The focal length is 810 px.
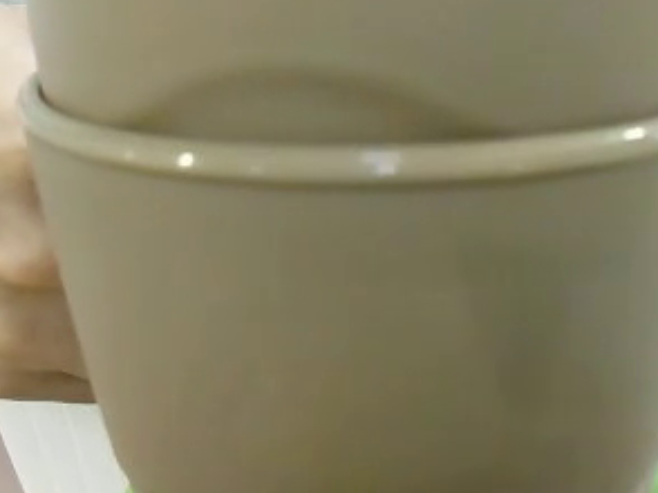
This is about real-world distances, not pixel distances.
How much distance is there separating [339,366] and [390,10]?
0.092 ft

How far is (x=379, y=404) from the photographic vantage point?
0.066 meters

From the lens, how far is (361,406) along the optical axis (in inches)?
2.60

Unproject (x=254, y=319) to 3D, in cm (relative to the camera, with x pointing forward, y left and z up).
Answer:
(6.3, 0.6, -0.6)

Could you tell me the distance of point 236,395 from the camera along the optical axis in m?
0.068

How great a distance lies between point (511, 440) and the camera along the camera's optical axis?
0.069 m

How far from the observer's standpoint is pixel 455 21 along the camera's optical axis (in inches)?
2.10

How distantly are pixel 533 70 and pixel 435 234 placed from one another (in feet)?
0.045

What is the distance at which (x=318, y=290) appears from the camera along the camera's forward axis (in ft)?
0.200

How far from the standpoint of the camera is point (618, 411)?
7.3cm

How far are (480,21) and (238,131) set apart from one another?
0.019 metres

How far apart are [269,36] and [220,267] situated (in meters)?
0.018

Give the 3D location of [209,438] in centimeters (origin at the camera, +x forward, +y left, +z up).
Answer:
(7.2, 1.1, -1.8)

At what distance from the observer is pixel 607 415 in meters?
0.072

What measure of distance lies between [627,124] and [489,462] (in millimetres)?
32

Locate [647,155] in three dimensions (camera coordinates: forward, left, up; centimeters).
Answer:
(5.8, -2.4, 0.7)

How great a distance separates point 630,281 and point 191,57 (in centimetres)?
3.9

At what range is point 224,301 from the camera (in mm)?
63
